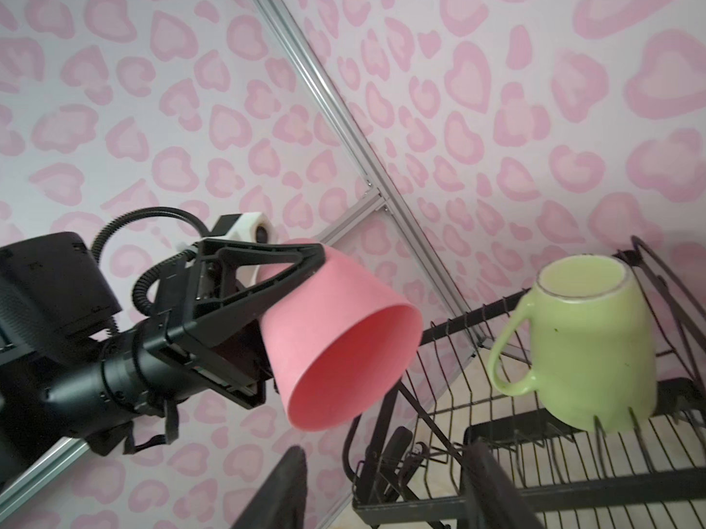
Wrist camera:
measured depth of the pink cup:
6.2 inches
the pink cup grip opening:
3.5 inches
